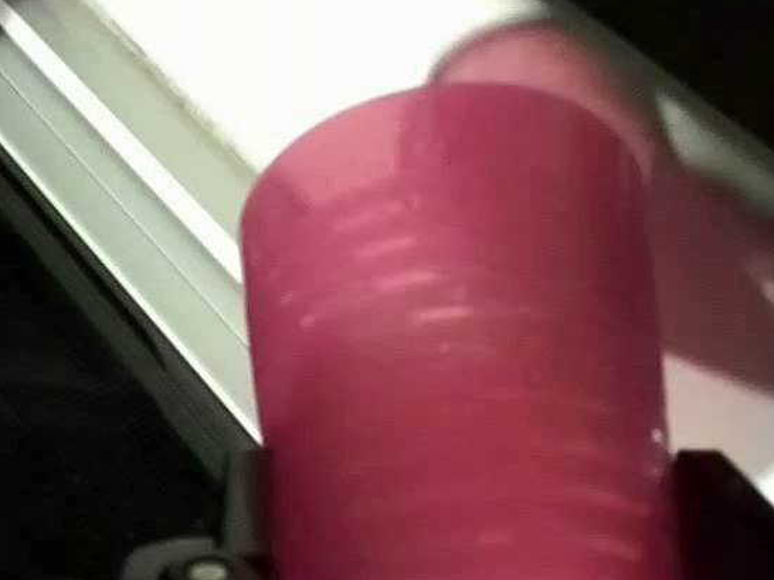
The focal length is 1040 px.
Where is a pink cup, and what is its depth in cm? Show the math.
Location: (448, 274)
Edge pixels: (262, 418), (660, 386)
Size in the image = √((660 - 262)² + (418 - 386)²) = 399 px
Actual size ≈ 6.0 cm
Depth = focal length × actual size / size in the image = 1040 × 6.0 / 399 = 15.6 cm
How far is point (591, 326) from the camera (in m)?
0.148
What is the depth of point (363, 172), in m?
0.155
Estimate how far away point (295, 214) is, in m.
0.162
